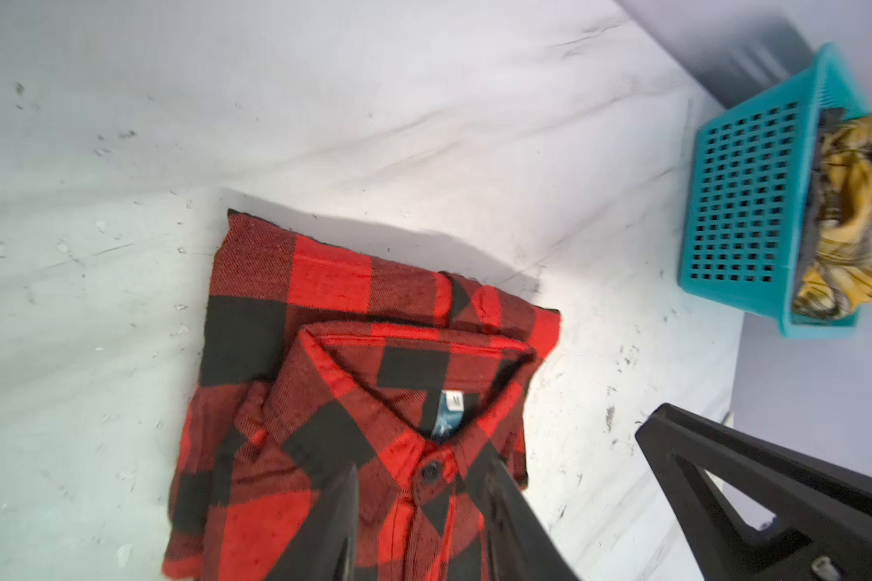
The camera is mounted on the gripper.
### What distance along the pointing axis separates the jaws from the cloth at pixel [342, 337]?
0.084m

### Exercise: find the lateral displacement from the fingertips to the cloth at pixel [342, 337].
left 0.042m

